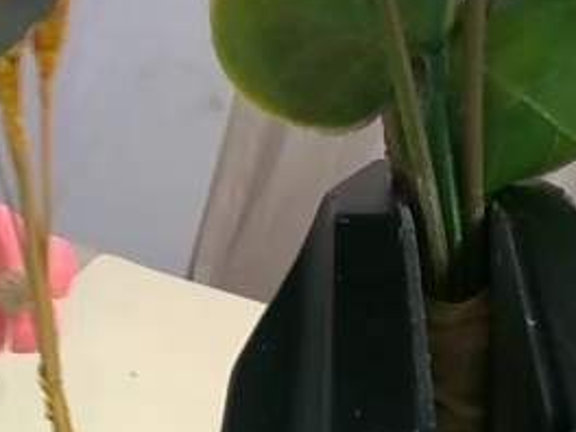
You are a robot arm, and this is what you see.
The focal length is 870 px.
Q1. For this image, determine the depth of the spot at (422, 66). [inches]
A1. approximately 3.2 inches

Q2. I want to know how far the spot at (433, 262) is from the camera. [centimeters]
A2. approximately 8.4 centimeters

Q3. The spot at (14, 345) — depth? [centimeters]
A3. approximately 27.6 centimeters

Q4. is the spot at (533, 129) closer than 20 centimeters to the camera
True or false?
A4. true

